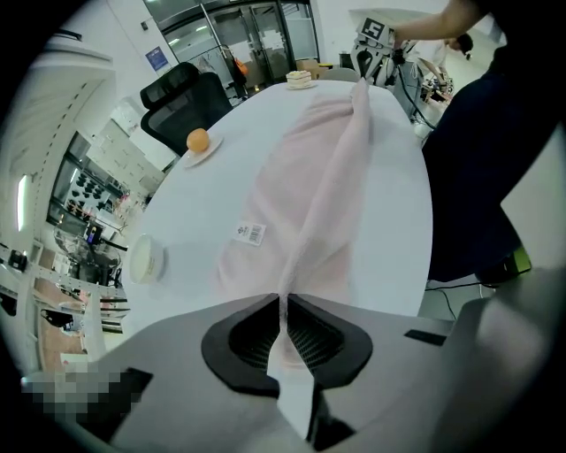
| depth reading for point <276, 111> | 357 millimetres |
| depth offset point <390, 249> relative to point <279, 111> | -202 millimetres |
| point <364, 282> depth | 139 millimetres |
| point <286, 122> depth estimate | 306 millimetres |
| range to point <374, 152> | 209 millimetres |
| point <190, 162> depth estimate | 338 millimetres |
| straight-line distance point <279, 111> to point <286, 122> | 97 millimetres |
